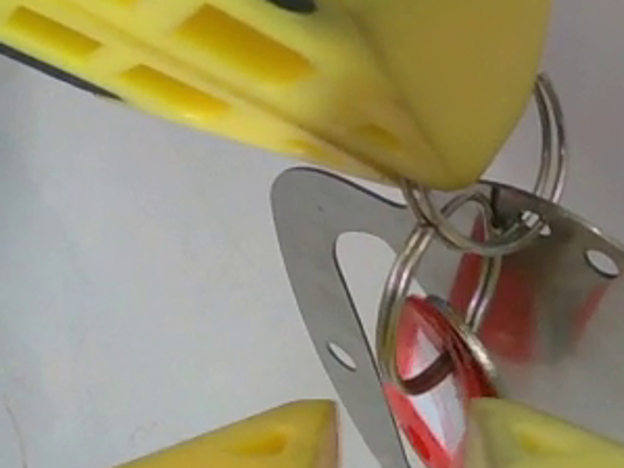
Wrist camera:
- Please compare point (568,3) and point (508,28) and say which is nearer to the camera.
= point (508,28)
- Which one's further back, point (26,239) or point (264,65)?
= point (26,239)
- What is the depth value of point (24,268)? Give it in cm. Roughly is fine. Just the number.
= 34
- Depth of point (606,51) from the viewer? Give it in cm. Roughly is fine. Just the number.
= 35
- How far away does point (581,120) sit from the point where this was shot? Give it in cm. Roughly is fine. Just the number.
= 32
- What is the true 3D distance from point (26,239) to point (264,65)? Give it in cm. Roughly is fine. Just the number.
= 31
